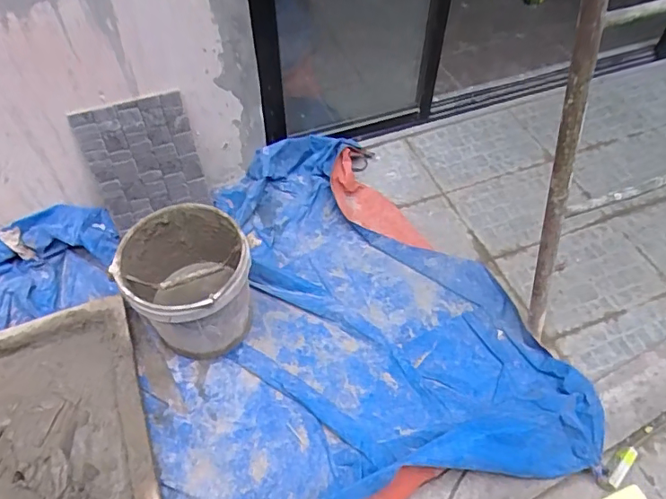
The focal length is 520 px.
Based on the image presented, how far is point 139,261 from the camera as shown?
53.13 inches

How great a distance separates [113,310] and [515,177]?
1.299m

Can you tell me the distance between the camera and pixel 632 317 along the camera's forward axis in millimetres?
1422

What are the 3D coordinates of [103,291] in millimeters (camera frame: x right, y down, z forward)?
(-667, 121, 1506)

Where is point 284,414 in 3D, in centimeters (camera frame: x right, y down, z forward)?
(-12.1, 41.6, 130.7)

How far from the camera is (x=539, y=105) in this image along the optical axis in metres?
1.779

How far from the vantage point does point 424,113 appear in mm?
1830

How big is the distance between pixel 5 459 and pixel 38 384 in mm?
197

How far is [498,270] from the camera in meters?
1.513

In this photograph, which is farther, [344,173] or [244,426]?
[344,173]

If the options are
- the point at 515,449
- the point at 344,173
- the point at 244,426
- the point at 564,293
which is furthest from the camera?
the point at 344,173

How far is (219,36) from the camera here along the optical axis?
4.550 ft

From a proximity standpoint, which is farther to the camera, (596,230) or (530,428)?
(596,230)

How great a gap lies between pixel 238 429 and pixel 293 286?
0.420 metres

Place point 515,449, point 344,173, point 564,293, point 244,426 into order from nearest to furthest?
point 515,449
point 244,426
point 564,293
point 344,173

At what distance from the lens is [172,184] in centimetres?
155.4

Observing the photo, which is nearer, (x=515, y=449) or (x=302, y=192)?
(x=515, y=449)

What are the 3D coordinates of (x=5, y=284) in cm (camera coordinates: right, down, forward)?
(-92.4, 9.8, 146.3)

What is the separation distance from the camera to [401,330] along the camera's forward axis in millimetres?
1438

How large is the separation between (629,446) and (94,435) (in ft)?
4.151

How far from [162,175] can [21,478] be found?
2.787 ft

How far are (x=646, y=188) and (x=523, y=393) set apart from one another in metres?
0.555

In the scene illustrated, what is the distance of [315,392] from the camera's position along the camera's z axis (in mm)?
1331
